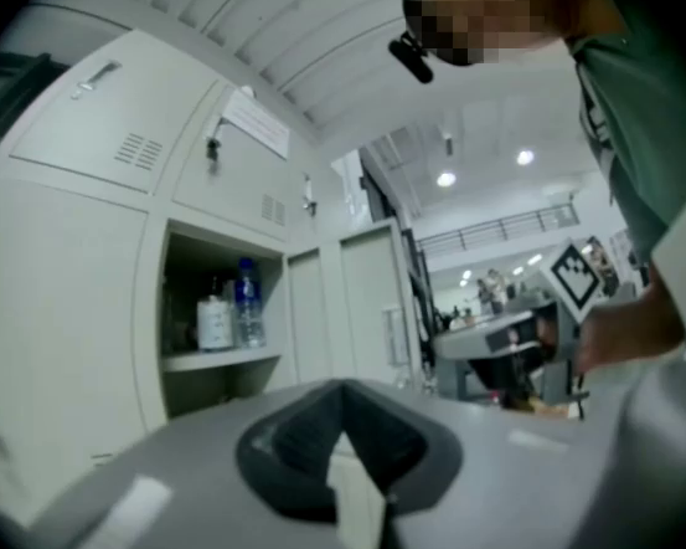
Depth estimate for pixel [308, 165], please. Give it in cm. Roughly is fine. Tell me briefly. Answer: Measured from the camera, pixel [308, 165] is 58 cm away.
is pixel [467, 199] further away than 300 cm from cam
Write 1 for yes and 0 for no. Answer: 1
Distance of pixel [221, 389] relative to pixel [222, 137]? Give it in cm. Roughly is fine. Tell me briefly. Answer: The distance of pixel [222, 137] from pixel [221, 389] is about 69 cm.
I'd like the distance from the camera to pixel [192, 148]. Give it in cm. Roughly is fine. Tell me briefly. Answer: In camera coordinates, pixel [192, 148] has a depth of 26 cm.
